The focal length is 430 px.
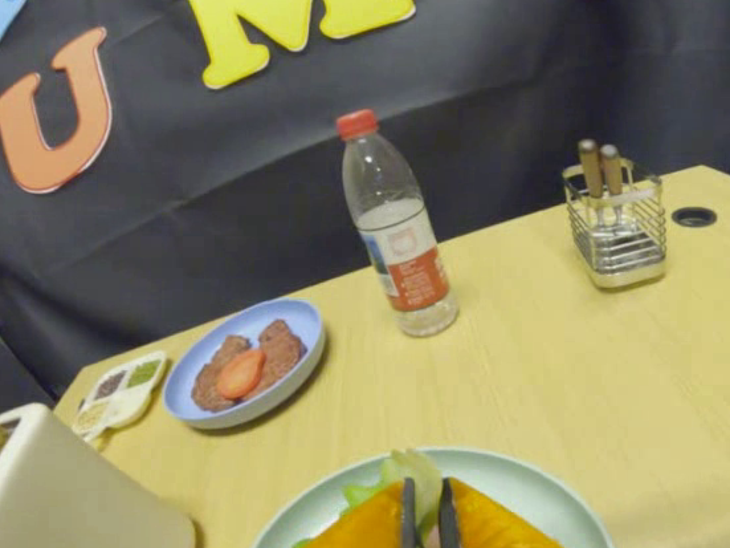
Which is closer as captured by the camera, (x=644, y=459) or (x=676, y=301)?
(x=644, y=459)

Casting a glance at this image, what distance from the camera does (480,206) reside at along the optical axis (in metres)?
0.693

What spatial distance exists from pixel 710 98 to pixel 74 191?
48.53 inches

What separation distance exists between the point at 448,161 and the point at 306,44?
328mm

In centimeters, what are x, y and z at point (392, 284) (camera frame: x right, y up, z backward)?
(2.5, -1.1, -38.6)

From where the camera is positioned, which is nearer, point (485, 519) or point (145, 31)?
point (485, 519)

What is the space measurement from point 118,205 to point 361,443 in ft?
2.166

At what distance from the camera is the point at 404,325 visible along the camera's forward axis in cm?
41.3

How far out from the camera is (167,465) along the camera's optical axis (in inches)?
14.47

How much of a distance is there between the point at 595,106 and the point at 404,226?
0.519m

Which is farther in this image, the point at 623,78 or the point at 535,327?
the point at 623,78

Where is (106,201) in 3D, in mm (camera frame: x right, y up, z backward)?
(-488, 160, -678)

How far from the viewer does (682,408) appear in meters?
0.209

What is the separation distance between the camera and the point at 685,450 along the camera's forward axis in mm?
181

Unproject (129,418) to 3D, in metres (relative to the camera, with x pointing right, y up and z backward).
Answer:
(-0.305, -0.198, -0.447)

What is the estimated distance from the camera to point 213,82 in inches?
24.36

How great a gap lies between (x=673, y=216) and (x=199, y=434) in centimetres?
62.3

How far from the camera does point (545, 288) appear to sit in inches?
15.90

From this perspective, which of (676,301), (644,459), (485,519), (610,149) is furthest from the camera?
(676,301)

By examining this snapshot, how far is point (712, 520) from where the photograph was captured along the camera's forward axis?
0.130 metres

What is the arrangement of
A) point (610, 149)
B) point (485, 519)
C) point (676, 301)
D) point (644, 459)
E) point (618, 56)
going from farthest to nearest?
point (618, 56), point (676, 301), point (610, 149), point (644, 459), point (485, 519)

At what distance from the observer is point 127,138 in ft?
2.110

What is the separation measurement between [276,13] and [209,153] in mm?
293
